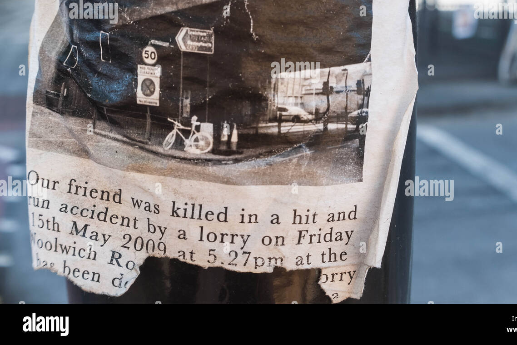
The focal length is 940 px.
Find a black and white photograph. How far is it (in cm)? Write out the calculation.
Pixel: (208, 82)
Endpoints: (37, 73), (368, 92)
Apparent span = sqrt((368 - 37)**2 + (92 - 73)**2) = 332 px
Real span ~ 16.5 cm
Depth = focal length * real span / apparent span = 940 * 16.5 / 332 = 46.7 cm
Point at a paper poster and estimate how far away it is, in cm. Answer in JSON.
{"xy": [222, 69], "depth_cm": 46.1}
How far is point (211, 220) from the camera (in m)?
0.47
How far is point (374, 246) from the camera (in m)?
0.49
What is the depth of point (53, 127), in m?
0.49
